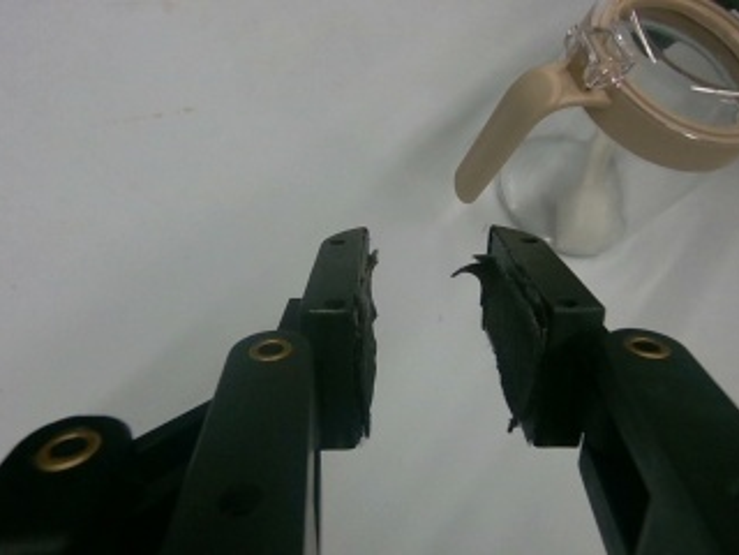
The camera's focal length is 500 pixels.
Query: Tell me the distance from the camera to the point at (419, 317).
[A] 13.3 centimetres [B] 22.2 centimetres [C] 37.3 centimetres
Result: [B]
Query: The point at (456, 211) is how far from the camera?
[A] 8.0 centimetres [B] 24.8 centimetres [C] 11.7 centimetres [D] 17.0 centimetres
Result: [B]
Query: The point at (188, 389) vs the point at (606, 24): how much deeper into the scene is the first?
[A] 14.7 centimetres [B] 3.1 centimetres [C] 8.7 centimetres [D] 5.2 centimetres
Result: [B]
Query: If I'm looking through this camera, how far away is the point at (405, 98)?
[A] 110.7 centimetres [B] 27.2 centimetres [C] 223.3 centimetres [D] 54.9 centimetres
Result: [B]
